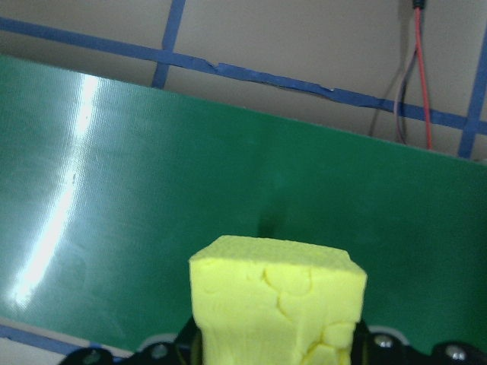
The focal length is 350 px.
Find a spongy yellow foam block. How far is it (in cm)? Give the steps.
Pixel: (276, 302)
Endpoints: (192, 300), (362, 300)
Span in pixels = 362 − 192 = 170 px
Real span ≈ 5.9 cm
Depth = focal length × real span / span in pixels = 350 × 5.9 / 170 = 12.1 cm
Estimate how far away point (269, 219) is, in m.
0.196
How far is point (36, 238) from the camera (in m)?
0.203
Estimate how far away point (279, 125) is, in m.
0.195
